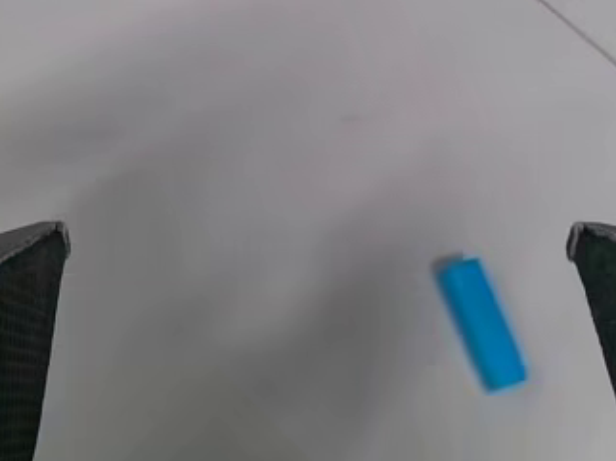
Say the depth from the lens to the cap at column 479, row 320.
18.3 centimetres.
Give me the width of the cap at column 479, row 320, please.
Looks like 1.3 centimetres.
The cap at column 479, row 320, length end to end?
3.7 centimetres end to end.
